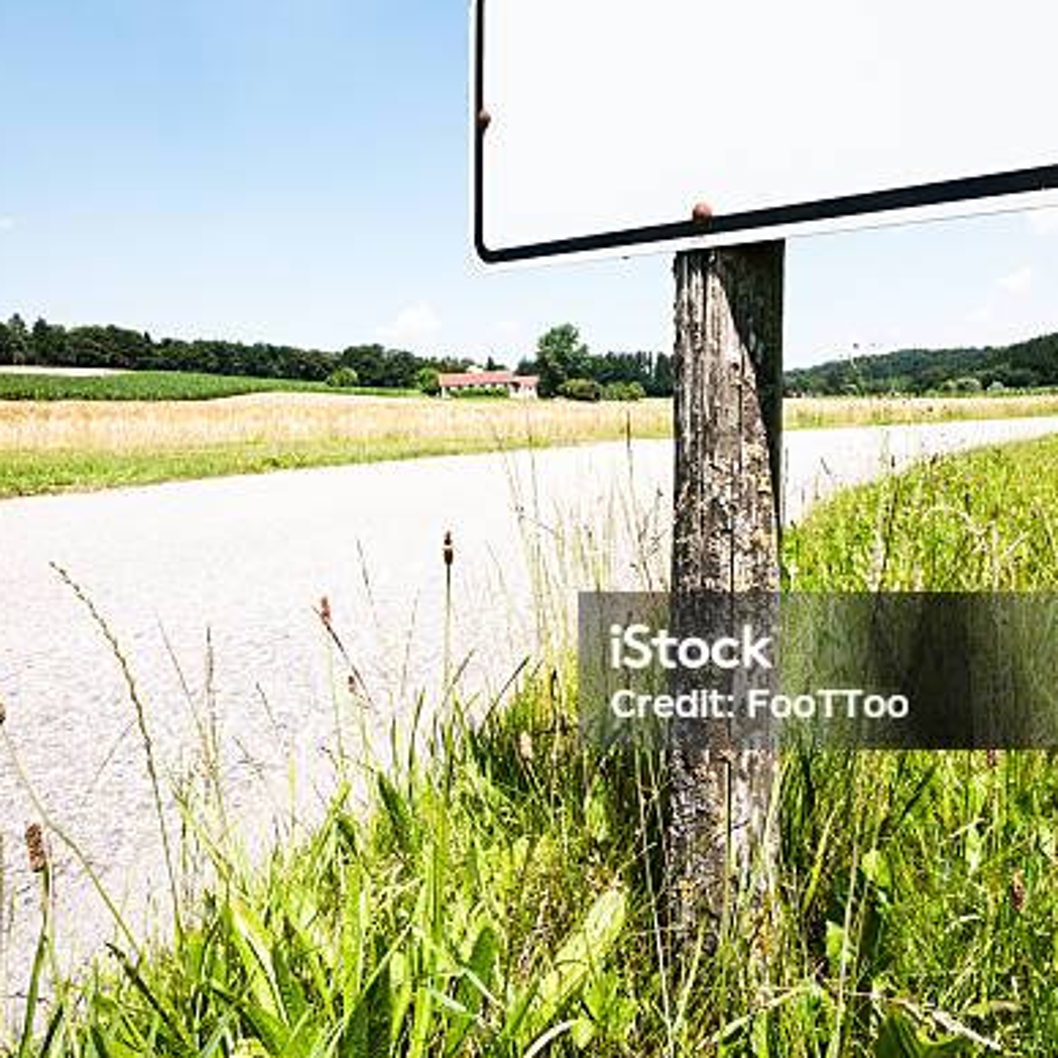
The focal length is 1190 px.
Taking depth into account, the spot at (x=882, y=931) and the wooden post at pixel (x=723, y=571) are 0.5 meters apart.
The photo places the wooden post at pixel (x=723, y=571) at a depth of 1.5 meters.
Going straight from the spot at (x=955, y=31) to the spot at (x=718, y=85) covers 0.3 meters.
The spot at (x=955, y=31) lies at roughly 1.2 meters from the camera.
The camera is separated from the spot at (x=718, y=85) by 1.4 meters.
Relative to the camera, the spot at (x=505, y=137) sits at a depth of 1.7 meters.
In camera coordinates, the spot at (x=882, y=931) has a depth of 1.5 meters.
